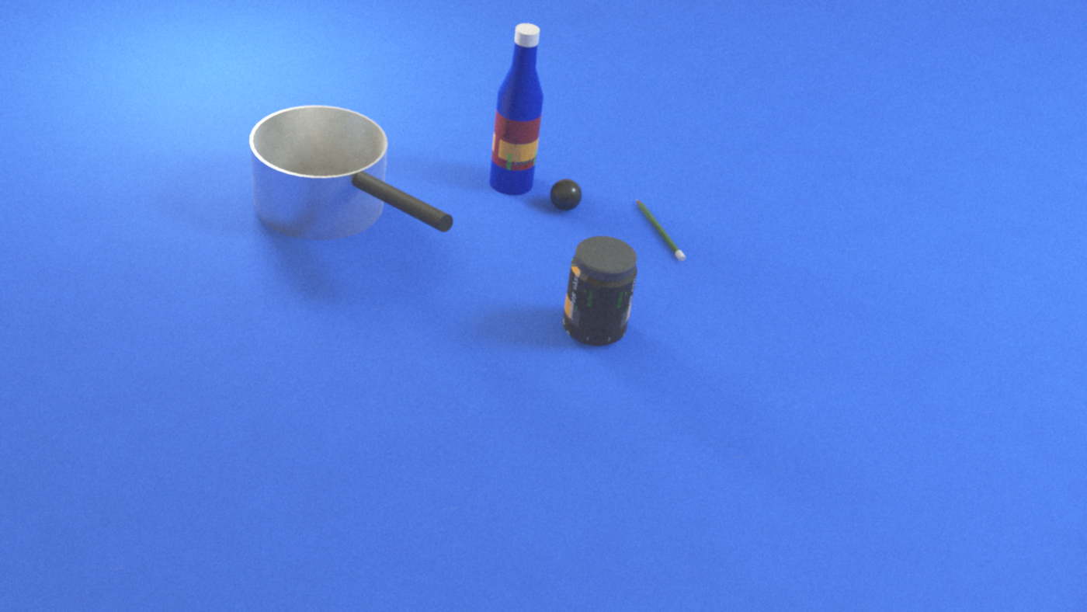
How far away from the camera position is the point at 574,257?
148.3 centimetres

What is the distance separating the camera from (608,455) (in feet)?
4.547

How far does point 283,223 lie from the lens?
5.318ft

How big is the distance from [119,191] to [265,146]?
0.632 feet

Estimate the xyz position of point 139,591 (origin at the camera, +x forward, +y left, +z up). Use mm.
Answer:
(1185, 368, -260)

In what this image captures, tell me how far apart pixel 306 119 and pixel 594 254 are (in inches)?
18.48

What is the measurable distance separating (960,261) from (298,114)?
89.9cm

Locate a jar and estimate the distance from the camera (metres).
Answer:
[600, 290], 1.467 metres

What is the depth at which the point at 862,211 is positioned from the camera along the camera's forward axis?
1814 millimetres

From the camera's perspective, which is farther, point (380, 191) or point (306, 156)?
point (306, 156)

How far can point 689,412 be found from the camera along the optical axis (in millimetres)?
1452

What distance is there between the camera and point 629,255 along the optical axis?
58.38 inches

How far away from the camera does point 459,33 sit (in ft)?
6.896

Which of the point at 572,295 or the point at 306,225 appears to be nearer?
the point at 572,295

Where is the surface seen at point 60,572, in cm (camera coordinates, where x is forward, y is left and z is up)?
(119.3, 44.3, -24.4)

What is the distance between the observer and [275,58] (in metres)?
1.975

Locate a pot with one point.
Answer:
(326, 154)

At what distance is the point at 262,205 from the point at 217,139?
20.8 cm

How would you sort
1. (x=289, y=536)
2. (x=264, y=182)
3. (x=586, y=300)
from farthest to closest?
(x=264, y=182) → (x=586, y=300) → (x=289, y=536)
